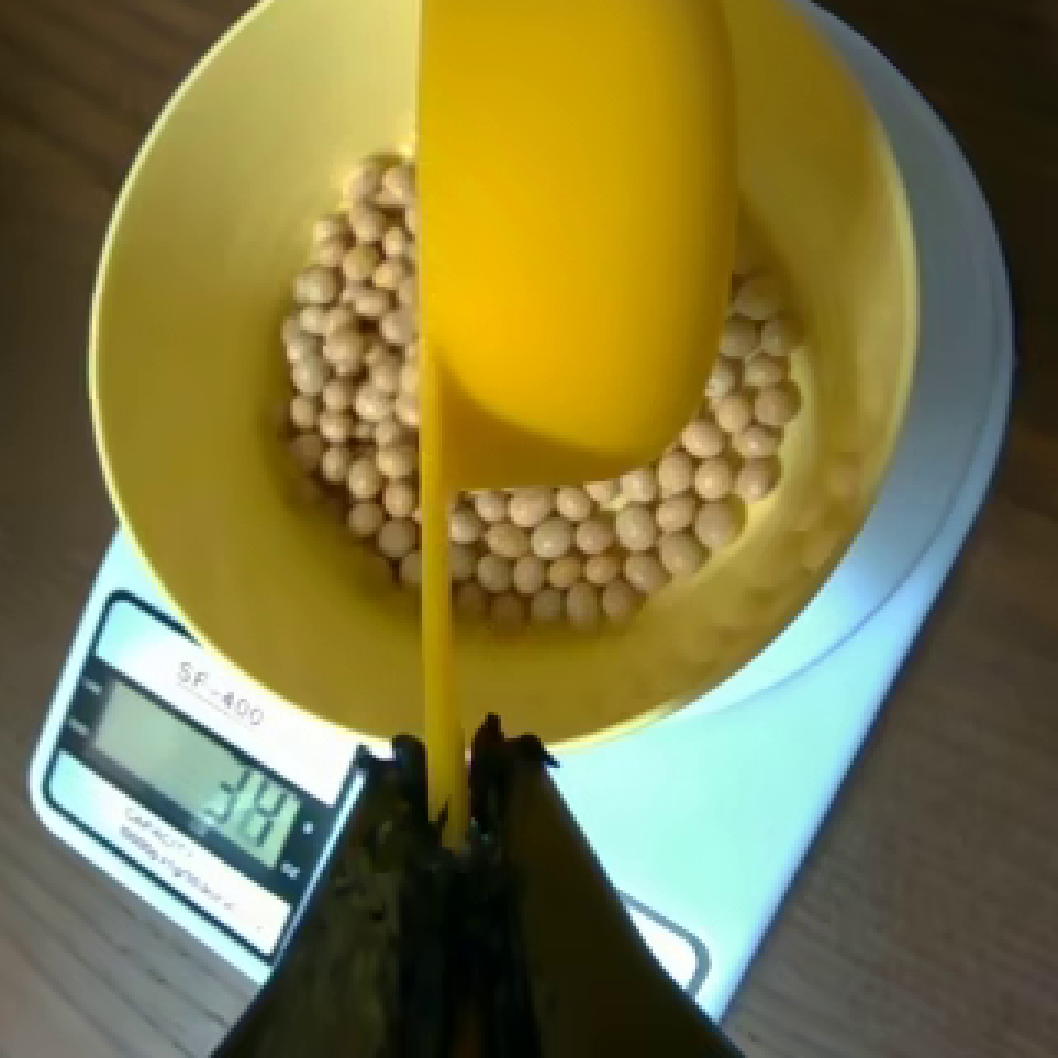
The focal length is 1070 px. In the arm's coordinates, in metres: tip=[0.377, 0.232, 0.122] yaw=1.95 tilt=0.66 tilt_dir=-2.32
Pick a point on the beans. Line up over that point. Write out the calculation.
Beans: at (519, 535)
Where the gripper would land: (613, 739)
Error right in the image: about -0.011 m
Error up in the image: about 0.035 m
Image right, in the arm's axes = (cos(yaw), sin(yaw)) = (cos(1.95), sin(1.95)) = (-0.370, 0.929)
Image up, in the arm's axes = (-sin(yaw), cos(yaw)) = (-0.929, -0.370)
Move = error right * image right + error up * image up = -0.011 * (-0.370, 0.929) + 0.035 * (-0.929, -0.370) = (-0.028, -0.023) m
New position = tip + move = (0.377, 0.232) + (-0.028, -0.023) = (0.349, 0.209) m
Length of the move = sqrt((-0.028)^2 + (-0.023)^2) = 0.036 m
Lined up before the move (within 0.02 m)? 0.036 >= 0.02, so no
